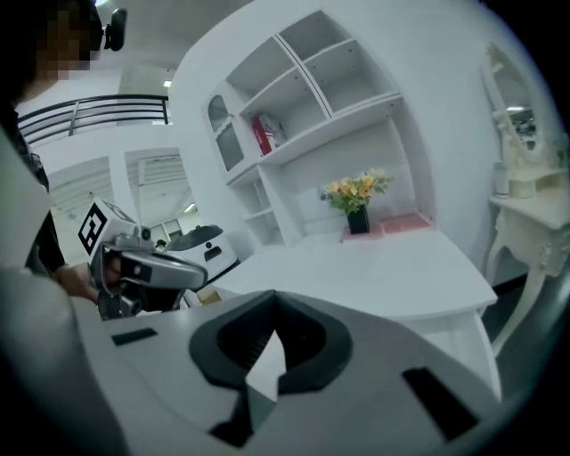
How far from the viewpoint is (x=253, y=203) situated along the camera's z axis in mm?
975

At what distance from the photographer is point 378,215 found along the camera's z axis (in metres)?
0.649

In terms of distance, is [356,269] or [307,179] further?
[307,179]

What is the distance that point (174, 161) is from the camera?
2.034 metres

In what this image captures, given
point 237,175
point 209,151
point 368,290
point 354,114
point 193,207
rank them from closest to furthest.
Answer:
point 368,290 < point 354,114 < point 237,175 < point 209,151 < point 193,207

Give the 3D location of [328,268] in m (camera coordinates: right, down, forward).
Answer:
(0.180, 0.148, 0.457)

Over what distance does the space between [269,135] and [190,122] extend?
1.431 m

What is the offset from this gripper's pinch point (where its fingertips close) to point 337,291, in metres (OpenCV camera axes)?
(0.170, 0.125, 0.228)

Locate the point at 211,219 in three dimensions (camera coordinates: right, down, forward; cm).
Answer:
(-83.7, -10.3, 157.8)

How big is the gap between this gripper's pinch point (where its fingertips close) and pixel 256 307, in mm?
24

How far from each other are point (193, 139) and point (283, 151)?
4.600 ft

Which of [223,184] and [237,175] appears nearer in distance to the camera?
[237,175]

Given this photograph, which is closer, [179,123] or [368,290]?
[368,290]

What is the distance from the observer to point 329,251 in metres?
0.574

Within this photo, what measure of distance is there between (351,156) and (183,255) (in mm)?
1306

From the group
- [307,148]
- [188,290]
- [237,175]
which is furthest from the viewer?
[188,290]

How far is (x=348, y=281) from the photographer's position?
35.0cm

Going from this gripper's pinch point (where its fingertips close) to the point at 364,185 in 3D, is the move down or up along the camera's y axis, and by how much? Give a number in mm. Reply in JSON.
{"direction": "up", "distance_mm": 200}

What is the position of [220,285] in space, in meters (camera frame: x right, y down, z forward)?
(-0.292, 0.291, 0.615)

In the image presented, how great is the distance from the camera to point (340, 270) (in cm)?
41.5

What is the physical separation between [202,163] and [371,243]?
5.542 feet

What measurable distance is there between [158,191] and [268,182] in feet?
12.779

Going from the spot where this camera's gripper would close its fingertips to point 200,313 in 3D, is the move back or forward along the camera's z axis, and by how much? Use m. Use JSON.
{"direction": "back", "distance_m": 0.044}

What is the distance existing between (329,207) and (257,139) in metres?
0.596

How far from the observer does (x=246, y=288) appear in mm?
518

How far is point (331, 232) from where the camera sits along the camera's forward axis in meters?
0.782

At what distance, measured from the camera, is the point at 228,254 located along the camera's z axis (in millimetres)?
1183
